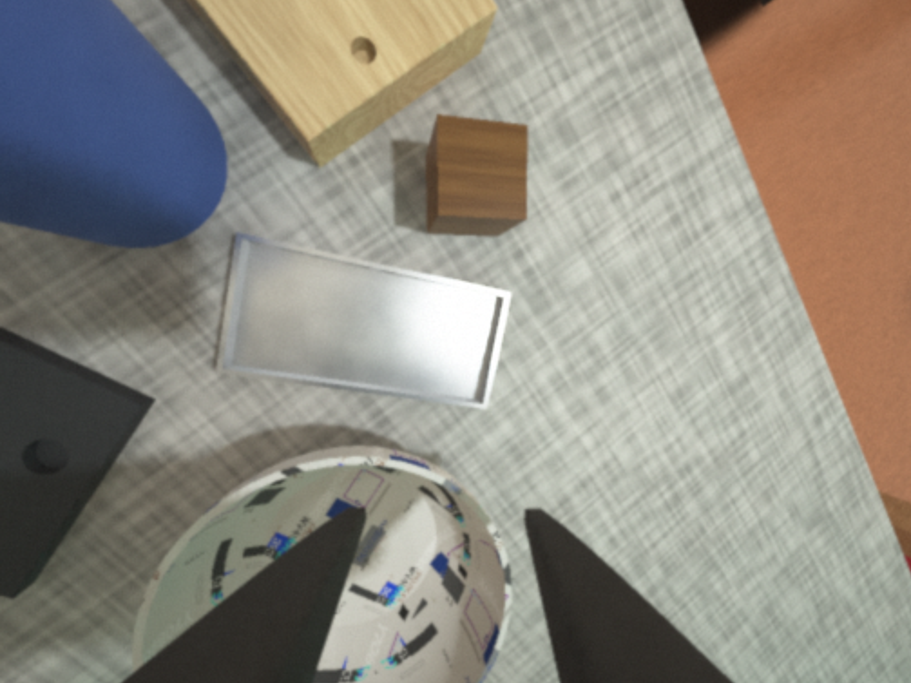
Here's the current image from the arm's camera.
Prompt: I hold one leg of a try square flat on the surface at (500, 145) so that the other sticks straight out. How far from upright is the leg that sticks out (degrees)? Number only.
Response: 0

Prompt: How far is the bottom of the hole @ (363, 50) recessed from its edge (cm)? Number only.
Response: 0.7

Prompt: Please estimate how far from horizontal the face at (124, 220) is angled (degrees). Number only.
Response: 90

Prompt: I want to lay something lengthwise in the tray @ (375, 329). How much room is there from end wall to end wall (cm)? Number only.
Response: 10.6

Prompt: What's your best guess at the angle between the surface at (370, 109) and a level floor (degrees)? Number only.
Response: 89

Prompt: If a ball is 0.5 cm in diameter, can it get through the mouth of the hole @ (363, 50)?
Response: Yes

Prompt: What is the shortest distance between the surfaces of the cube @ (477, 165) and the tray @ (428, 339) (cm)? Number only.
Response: 1.9

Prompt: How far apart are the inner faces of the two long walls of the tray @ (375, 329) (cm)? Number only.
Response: 5.0

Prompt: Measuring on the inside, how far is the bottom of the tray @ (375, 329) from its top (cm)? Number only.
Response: 0.8

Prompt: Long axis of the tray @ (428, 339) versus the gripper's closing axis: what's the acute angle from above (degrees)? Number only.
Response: 11

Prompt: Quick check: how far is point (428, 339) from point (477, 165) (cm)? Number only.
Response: 7.3

